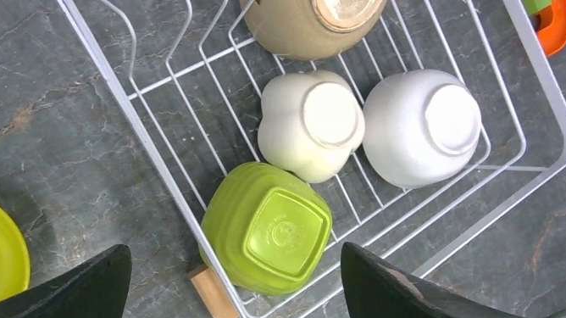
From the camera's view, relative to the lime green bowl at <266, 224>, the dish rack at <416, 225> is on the right.
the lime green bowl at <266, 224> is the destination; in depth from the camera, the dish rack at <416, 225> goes closer
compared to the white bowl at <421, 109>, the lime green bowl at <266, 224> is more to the left in this shot.
